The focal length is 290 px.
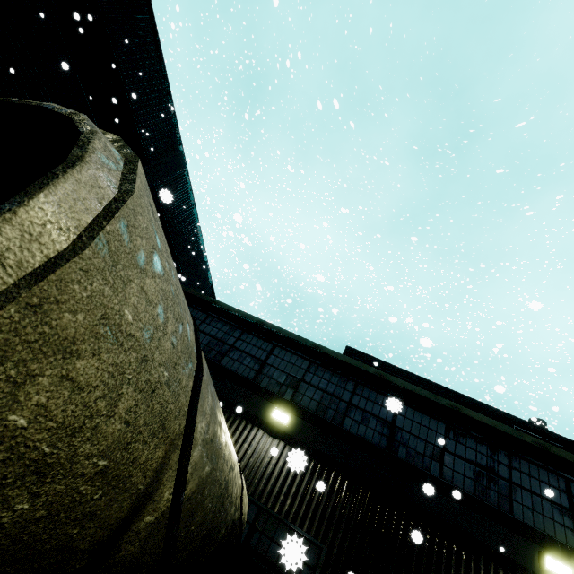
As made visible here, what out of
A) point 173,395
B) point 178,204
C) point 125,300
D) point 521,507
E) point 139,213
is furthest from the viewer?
point 178,204

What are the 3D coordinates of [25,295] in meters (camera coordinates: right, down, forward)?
(-0.59, 0.02, 0.65)

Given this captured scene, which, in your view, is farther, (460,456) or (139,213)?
(460,456)

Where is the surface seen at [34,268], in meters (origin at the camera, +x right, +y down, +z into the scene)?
(-0.62, -0.05, 0.71)

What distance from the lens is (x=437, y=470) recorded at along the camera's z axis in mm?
6762

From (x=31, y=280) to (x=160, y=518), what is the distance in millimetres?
1644

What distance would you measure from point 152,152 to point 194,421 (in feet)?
54.1

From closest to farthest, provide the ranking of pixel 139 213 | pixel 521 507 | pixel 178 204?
pixel 139 213
pixel 521 507
pixel 178 204

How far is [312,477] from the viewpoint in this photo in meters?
6.48

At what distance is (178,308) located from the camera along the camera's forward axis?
4.78 feet

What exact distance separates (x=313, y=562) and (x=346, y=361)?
446 centimetres

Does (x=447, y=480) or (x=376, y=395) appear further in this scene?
(x=376, y=395)

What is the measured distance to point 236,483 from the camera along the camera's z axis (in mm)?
3488

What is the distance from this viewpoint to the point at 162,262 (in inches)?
50.6

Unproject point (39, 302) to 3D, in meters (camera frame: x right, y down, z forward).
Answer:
(-0.59, 0.04, 0.68)

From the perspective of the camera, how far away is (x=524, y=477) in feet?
22.0

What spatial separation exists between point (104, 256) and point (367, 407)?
8.18m

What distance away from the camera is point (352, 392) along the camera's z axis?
8086mm

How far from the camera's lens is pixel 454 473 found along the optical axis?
6730 millimetres

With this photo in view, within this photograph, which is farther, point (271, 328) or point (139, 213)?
point (271, 328)

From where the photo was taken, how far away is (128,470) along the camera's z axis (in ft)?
3.91

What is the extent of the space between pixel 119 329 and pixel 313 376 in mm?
7972

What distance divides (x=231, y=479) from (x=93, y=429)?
2.76 m
